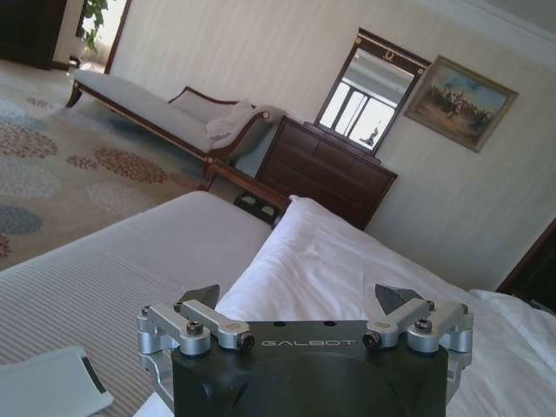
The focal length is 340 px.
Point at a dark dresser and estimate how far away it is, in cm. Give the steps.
Position in the image: (307, 162)
Opposite edges: (270, 146), (380, 201)
Size in pixels = √((380 − 270)² + (201 − 146)²) = 123 px
Real size ≈ 113.8 cm
Distance = focal length × real size / size in pixels = 340 × 113.8 / 123 = 314.6 cm
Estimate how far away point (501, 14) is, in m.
2.995
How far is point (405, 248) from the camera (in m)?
3.649
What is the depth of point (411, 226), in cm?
359.0
